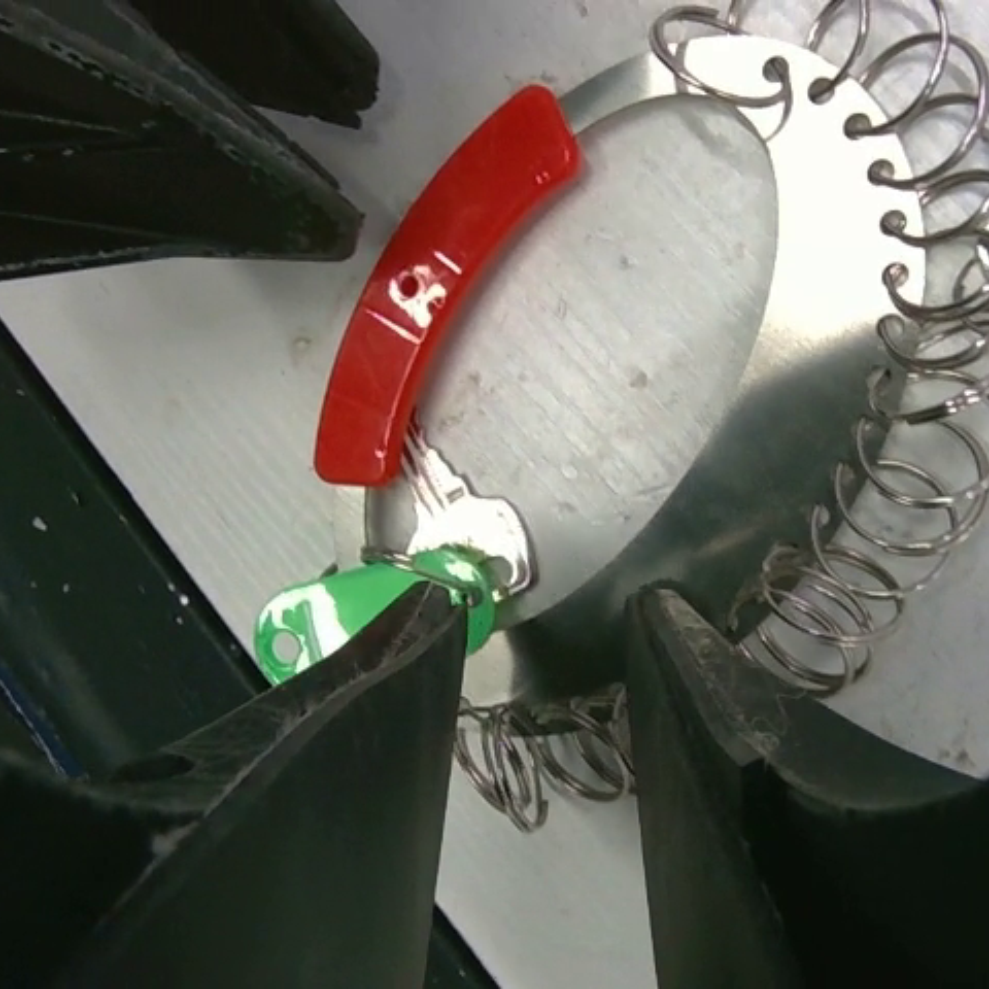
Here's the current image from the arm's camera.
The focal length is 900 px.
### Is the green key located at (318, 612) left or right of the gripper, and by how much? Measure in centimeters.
left by 4.3

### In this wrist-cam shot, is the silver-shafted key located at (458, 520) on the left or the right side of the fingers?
left

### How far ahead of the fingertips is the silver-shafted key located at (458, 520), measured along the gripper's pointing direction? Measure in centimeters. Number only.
2.7

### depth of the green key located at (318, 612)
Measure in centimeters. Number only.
17.1

